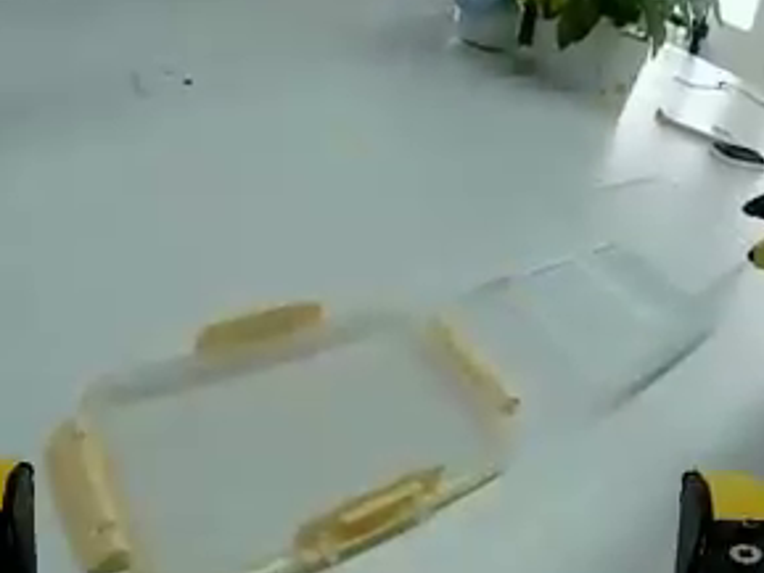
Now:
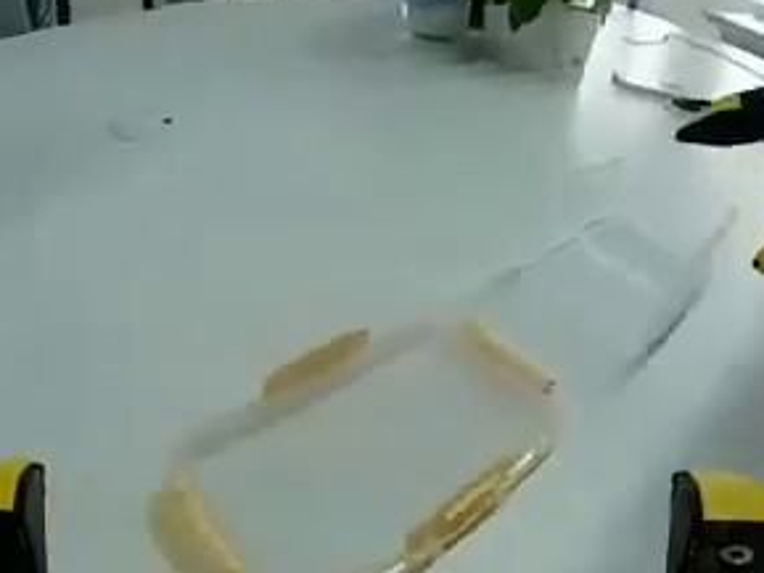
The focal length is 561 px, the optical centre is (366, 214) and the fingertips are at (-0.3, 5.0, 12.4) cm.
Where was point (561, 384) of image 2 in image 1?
[526, 404]
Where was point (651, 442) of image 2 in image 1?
[615, 484]
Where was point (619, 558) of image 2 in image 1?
out of view
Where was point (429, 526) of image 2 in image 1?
[326, 524]
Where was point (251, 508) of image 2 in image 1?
[152, 465]
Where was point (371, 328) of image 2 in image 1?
[326, 304]
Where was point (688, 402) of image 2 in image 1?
[676, 443]
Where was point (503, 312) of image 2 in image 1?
[478, 318]
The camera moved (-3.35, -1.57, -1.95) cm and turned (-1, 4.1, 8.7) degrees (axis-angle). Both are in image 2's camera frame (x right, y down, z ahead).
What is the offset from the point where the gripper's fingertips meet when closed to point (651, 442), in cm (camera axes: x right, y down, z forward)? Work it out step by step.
Match in image 1: (615, 484)
Lens distortion: too large to triangulate
Depth by eye ≈ 25.4 cm
Right of the camera ≈ 15.3 cm
Down from the camera ≈ 12.2 cm
From the fingertips = (right, down, depth) - fingertips = (15.3, 12.2, 25.4) - (-0.3, 5.0, 12.4) = (15.6, 7.2, 13.0) cm
Would the fingertips close on that exact spot? no
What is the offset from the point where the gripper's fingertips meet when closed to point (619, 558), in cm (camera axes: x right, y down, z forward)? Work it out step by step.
Match in image 1: out of view, so can't triangulate
Depth by eye ≈ 19.6 cm
Right of the camera ≈ 11.3 cm
Down from the camera ≈ 15.3 cm
From the fingertips = (right, down, depth) - fingertips = (11.3, 15.3, 19.6) - (-0.3, 5.0, 12.4) = (11.6, 10.3, 7.2) cm
Would the fingertips close on that exact spot? no
